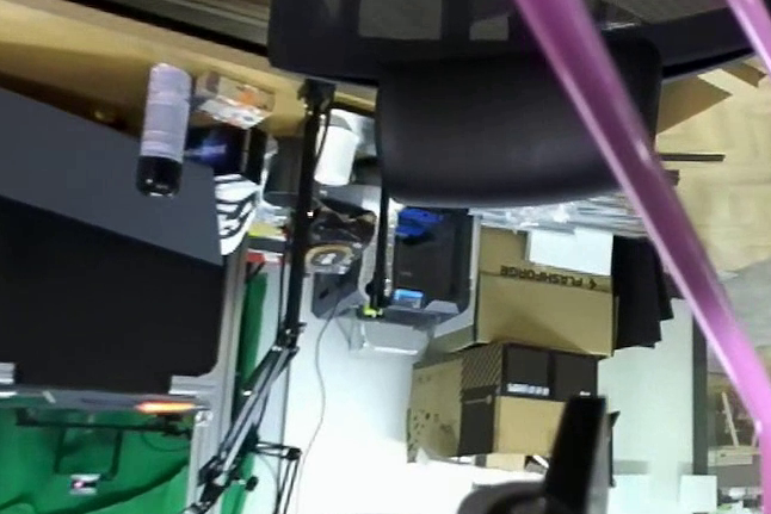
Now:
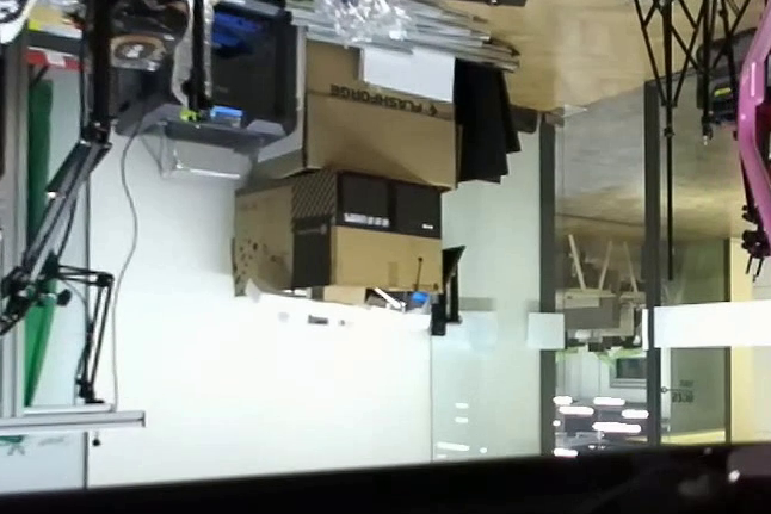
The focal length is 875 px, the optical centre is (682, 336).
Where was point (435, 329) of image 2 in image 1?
hidden
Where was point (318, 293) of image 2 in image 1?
[481, 460]
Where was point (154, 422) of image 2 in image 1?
out of view
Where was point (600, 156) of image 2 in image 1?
[752, 318]
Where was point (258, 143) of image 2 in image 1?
[435, 321]
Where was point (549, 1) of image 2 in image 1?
[700, 179]
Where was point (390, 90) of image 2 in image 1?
[554, 267]
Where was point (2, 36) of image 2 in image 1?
[224, 249]
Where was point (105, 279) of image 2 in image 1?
[294, 453]
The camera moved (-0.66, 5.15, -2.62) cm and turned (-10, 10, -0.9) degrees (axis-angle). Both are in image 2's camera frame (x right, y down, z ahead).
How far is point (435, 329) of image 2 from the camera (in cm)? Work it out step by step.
Match in image 1: hidden, so can't triangulate
Depth by eye ≈ 433.3 cm
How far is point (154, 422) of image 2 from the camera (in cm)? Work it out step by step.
Match in image 1: out of view, so can't triangulate
Depth by eye ≈ 359.4 cm
